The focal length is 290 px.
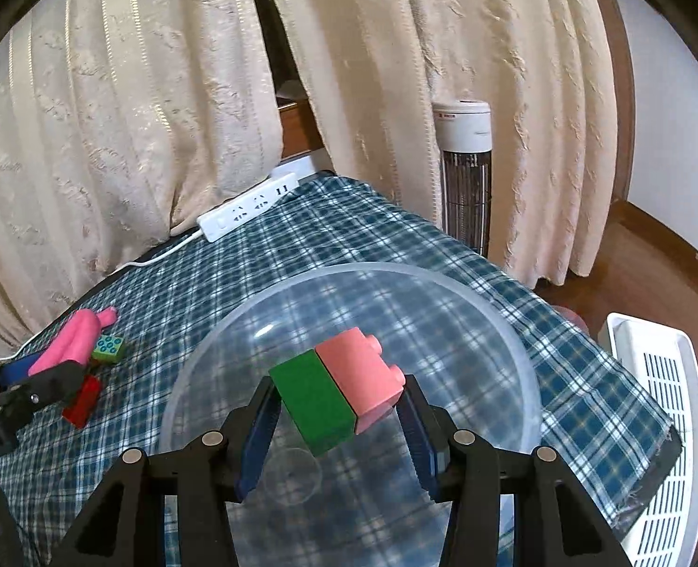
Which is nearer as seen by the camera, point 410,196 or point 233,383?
point 233,383

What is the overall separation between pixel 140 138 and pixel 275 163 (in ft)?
0.817

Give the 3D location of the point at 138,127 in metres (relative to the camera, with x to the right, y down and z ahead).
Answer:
(-0.344, -0.271, 0.333)

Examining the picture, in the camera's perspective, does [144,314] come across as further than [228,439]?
Yes

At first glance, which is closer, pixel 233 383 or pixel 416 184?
pixel 233 383

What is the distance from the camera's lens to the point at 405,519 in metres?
0.108

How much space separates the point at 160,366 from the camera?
0.232 m

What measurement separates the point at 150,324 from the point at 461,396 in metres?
0.345

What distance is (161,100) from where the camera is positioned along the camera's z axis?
35.1 centimetres

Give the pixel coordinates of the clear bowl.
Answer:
(499,319)

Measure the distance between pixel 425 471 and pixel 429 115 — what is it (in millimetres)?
497

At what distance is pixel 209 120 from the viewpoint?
1.120ft

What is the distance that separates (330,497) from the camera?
0.410ft

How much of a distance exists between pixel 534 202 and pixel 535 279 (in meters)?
0.431

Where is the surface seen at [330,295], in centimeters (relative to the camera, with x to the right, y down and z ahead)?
(-1.5, 1.0, 23.7)

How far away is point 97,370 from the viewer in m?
0.249

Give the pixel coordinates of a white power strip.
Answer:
(250, 207)

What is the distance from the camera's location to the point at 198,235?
0.426 m

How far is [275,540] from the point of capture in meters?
0.106

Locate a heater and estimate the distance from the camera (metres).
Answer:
[463,165], 0.504 metres
